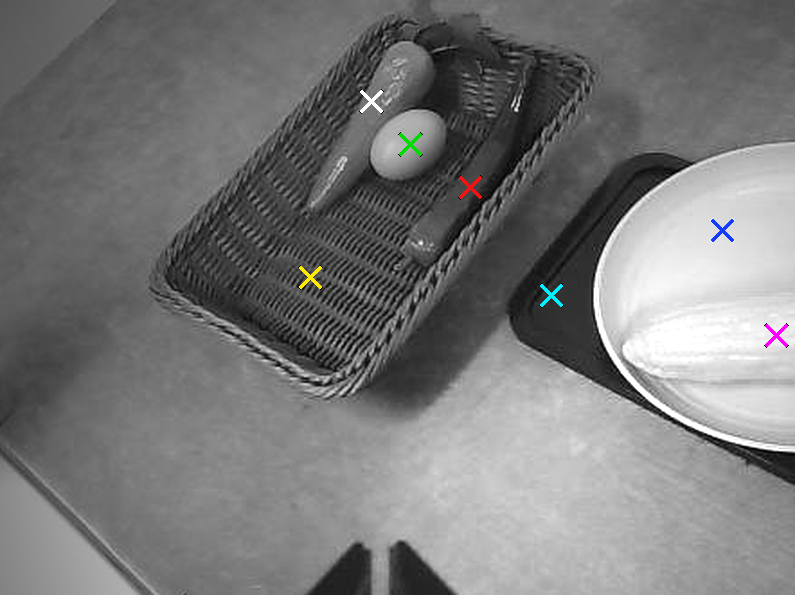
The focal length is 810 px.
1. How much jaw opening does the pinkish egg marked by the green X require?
2.0 inches.
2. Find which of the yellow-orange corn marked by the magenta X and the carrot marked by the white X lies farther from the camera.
The carrot.
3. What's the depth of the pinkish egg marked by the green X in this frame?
21.7 inches.
